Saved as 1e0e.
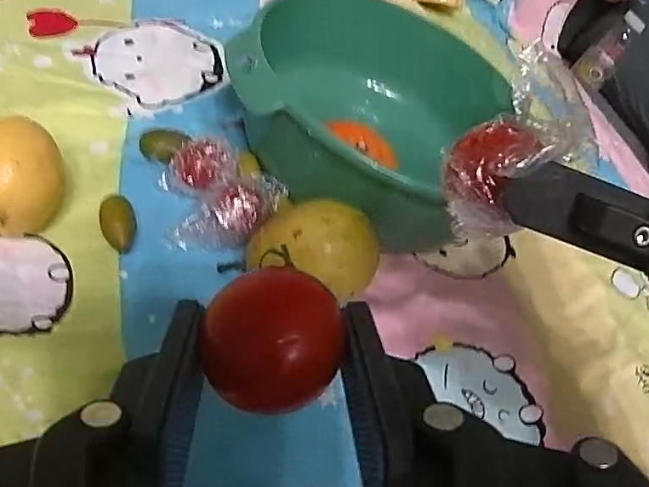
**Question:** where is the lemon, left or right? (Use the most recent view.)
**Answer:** left

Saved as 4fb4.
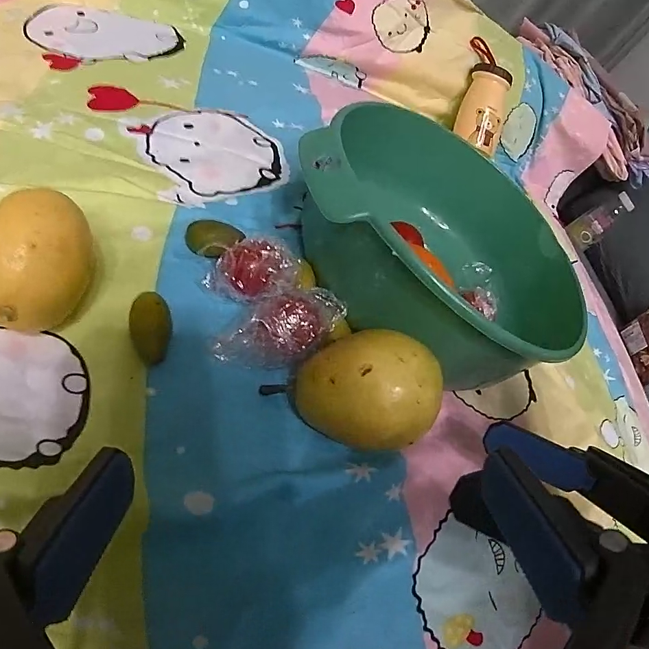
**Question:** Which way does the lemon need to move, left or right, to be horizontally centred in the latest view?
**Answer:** right

